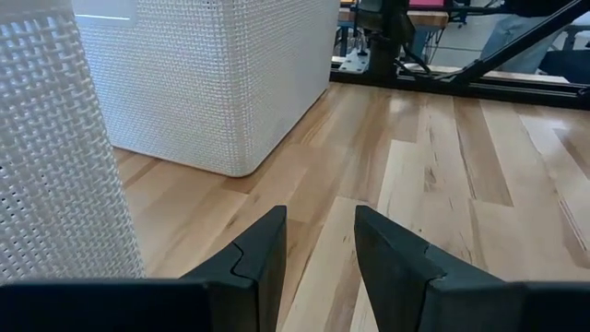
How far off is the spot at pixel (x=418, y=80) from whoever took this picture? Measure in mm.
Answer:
It's 554 millimeters away.
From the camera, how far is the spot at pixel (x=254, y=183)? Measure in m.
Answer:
About 0.33 meters from the camera.
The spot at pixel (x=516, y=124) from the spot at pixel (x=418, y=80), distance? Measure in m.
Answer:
They're about 0.18 meters apart.
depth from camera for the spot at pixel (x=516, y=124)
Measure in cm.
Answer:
That's 45 centimeters.
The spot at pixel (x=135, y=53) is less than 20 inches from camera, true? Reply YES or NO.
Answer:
YES.
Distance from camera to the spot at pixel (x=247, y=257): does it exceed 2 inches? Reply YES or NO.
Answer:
YES.
